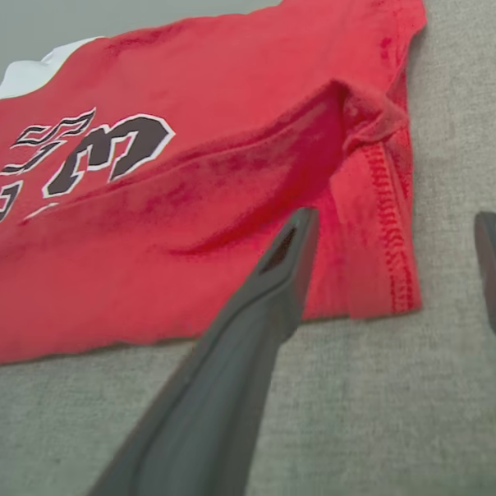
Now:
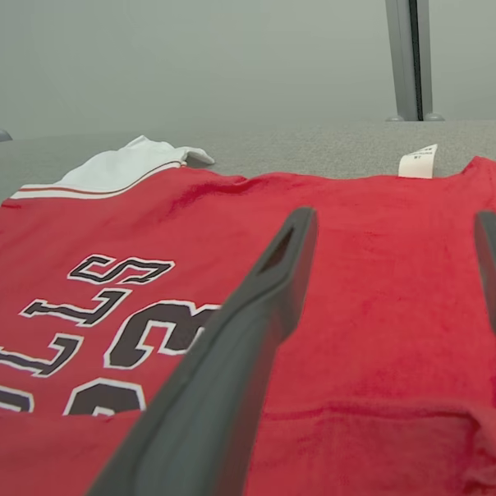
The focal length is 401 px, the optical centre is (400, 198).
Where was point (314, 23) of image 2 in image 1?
out of view
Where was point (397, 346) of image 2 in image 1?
hidden
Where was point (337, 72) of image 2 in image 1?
out of view
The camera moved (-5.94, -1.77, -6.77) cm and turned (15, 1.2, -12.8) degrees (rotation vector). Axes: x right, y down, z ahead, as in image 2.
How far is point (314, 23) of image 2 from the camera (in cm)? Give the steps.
In image 1: out of view, so can't triangulate
Depth: about 64.9 cm
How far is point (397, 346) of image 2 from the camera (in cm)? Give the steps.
In image 1: hidden, so can't triangulate
Depth: about 18.4 cm
